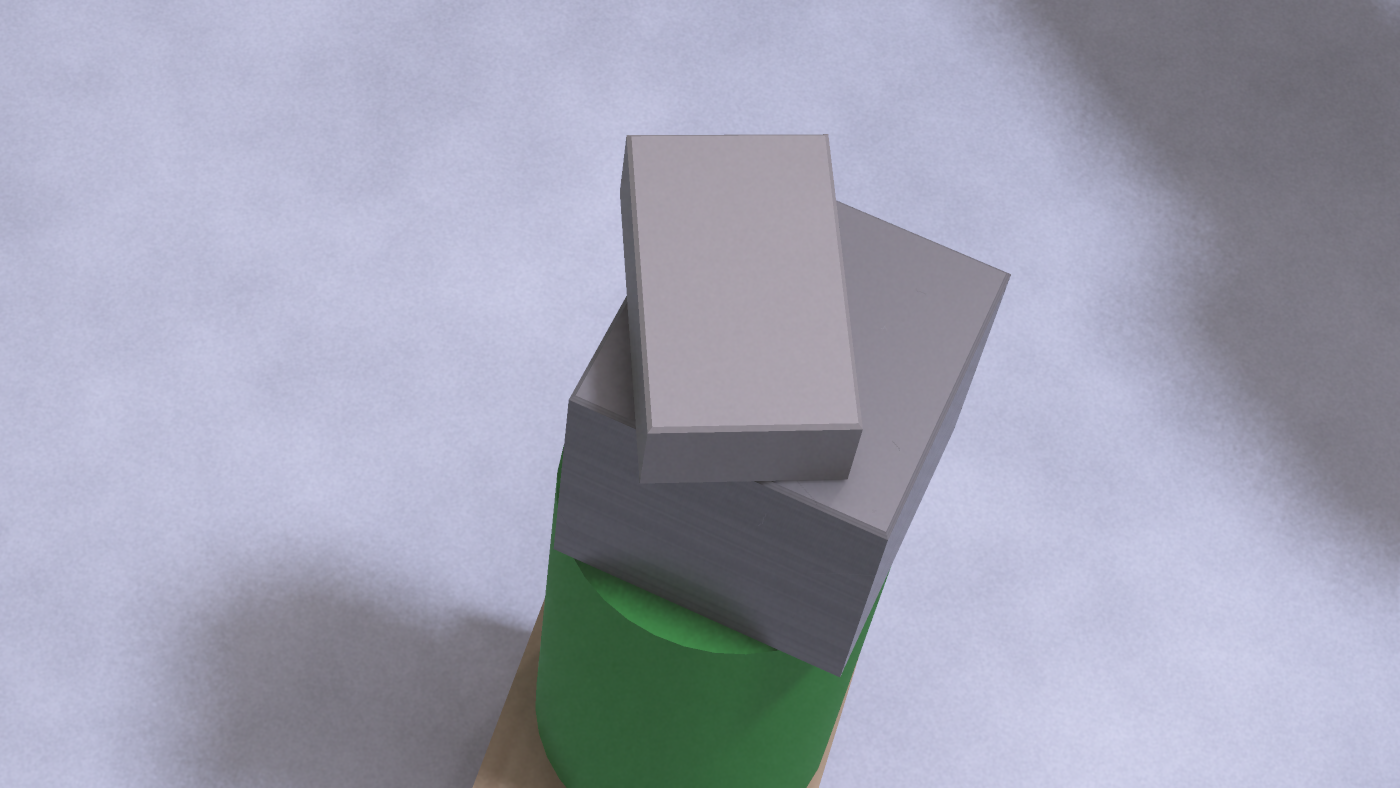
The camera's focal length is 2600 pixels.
Judging by the image, how wide do you think the block @ column 737, row 309 is?
[1] 0.055 m
[2] 0.037 m
[3] 0.081 m
[4] 0.025 m
-> 4
Report the longest visible dimension of the block @ column 737, row 309.
[1] 0.015 m
[2] 0.025 m
[3] 0.042 m
-> 3
Report the depth value at the block @ column 737, row 309.
[1] 0.078 m
[2] 0.040 m
[3] 0.297 m
[4] 0.152 m
-> 3
